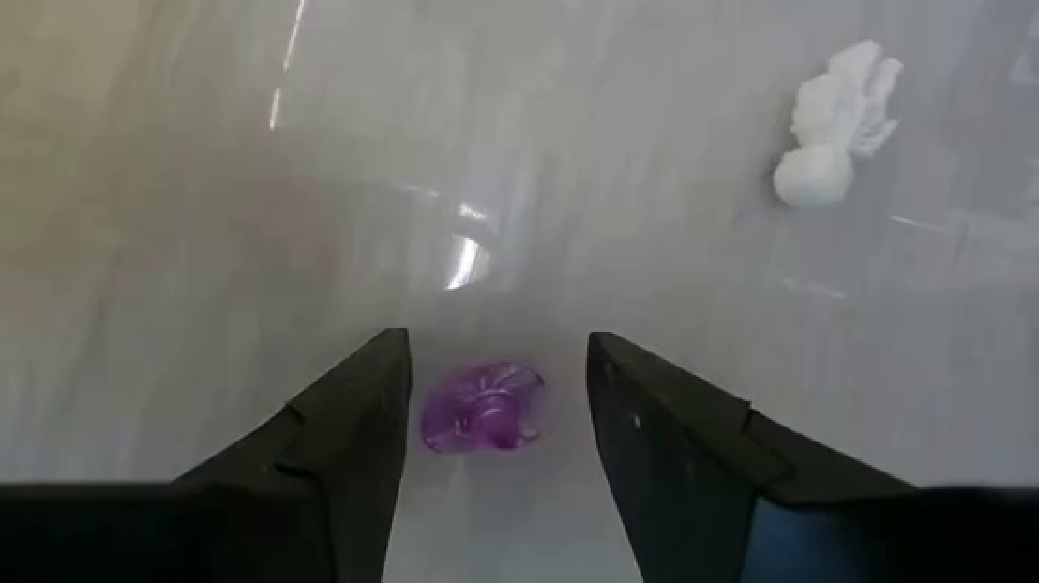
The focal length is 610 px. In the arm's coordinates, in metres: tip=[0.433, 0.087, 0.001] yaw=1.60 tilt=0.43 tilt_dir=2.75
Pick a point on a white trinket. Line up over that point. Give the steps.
White trinket: pixel (831, 130)
Going straight down, the gripper lands at: (494, 355)
Offset right in the image ≈ 0.066 m
Offset up in the image ≈ 0.043 m
Image right, in the arm's axes = (cos(yaw), sin(yaw)) = (cos(1.60), sin(1.60)) = (-0.029, 1.000)
Image up, in the arm's axes = (-sin(yaw), cos(yaw)) = (-1.000, -0.029)
Move = offset right * image right + offset up * image up = 0.066 * (-0.029, 1.000) + 0.043 * (-1.000, -0.029) = (-0.045, 0.065) m
New position = tip + move = (0.433, 0.087) + (-0.045, 0.065) = (0.388, 0.152) m
Distance to move = sqrt((-0.045)^2 + 0.065^2) = 0.079 m
Lined up already (within 0.02 m)? 0.079 >= 0.02, so no
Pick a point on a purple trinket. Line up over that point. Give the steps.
Purple trinket: pixel (479, 413)
Going straight down, the gripper lands at: (494, 355)
Offset right in the image ≈ -0.003 m
Offset up in the image ≈ -0.010 m
Image right, in the arm's axes = (cos(yaw), sin(yaw)) = (cos(1.60), sin(1.60)) = (-0.029, 1.000)
Image up, in the arm's axes = (-sin(yaw), cos(yaw)) = (-1.000, -0.029)
Move = offset right * image right + offset up * image up = -0.003 * (-0.029, 1.000) + (-0.010) * (-1.000, -0.029) = (0.010, -0.003) m
New position = tip + move = (0.433, 0.087) + (0.010, -0.003) = (0.443, 0.084) m
Distance to move = sqrt(0.010^2 + (-0.003)^2) = 0.010 m
Lined up already (within 0.02 m)? 0.010 < 0.02, so yes
